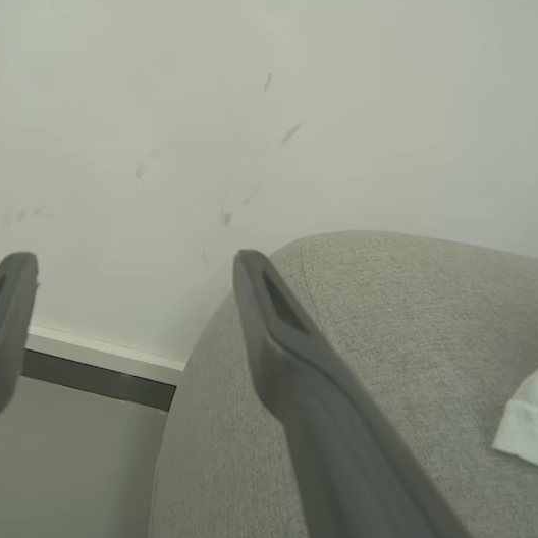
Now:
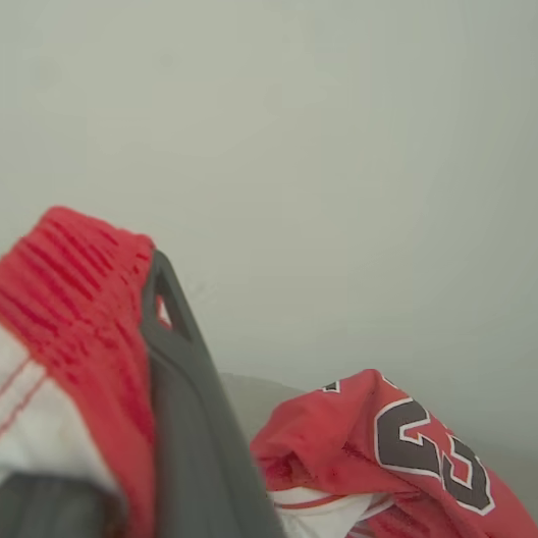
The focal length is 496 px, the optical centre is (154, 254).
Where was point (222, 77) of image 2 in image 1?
out of view
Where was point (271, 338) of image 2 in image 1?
[383, 192]
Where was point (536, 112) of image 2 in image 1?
out of view
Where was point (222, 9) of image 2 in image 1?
out of view
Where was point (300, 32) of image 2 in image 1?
out of view
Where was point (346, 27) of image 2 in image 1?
out of view
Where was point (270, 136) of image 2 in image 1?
out of view
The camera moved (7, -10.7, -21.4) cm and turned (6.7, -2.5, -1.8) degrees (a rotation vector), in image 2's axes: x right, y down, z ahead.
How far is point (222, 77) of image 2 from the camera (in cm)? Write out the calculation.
Match in image 1: out of view, so can't triangulate
Estimated depth ≈ 54.5 cm
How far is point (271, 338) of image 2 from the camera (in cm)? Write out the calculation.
Match in image 1: (383, 192)
Lens distortion: small
Corrected for the turn = (383, 192) rotated by (-6.7, 2.5, 1.8) degrees = (409, 257)
Shift in x = 409 - 271 = 138 px
Pixels from centre = 409 - 154 = 255 px
Depth = (focal length · move right - pixels from centre · move ahead) / shift = (496 · 7 - 255 · (-21.4)) / 138 = (3472 - (-5457)) / 138 = 8929 / 138 = 64.7 cm
